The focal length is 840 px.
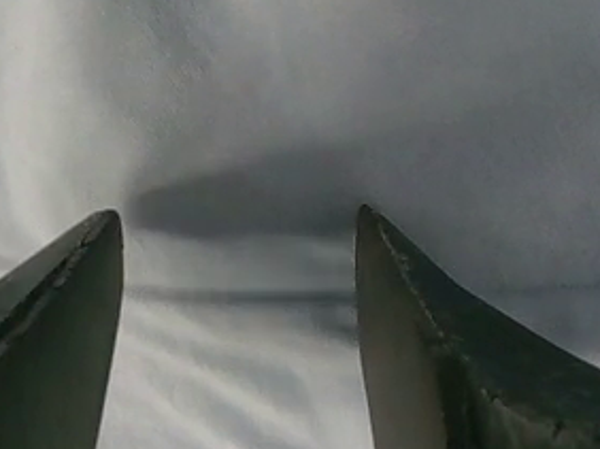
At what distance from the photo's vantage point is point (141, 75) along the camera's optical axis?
14.7 centimetres

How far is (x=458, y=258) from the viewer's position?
0.15 m

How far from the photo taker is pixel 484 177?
13.8cm

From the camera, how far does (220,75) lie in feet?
0.47

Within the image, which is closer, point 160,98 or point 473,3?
point 473,3

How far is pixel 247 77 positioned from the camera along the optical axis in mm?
141

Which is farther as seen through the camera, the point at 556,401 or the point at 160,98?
the point at 160,98

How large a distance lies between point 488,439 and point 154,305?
12.1 centimetres

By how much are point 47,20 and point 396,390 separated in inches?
3.66

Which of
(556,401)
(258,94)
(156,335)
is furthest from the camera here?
(156,335)

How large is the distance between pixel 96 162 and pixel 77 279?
0.166ft

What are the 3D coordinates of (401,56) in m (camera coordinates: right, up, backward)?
(0.016, 0.027, -0.132)

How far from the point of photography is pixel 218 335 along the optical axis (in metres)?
0.18

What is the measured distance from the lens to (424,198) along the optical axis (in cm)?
14.4

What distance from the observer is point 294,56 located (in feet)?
0.45

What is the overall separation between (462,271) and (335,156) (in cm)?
3.0

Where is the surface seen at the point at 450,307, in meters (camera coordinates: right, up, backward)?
(0.018, -0.010, -0.101)

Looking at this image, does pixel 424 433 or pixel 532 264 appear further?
pixel 532 264

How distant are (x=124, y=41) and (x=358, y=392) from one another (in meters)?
0.08

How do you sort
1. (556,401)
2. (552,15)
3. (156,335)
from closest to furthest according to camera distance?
(556,401) → (552,15) → (156,335)

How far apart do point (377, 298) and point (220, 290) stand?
5.5cm

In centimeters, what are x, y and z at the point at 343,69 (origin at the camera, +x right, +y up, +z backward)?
(0.7, 2.5, -13.5)

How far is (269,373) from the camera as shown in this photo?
177 mm
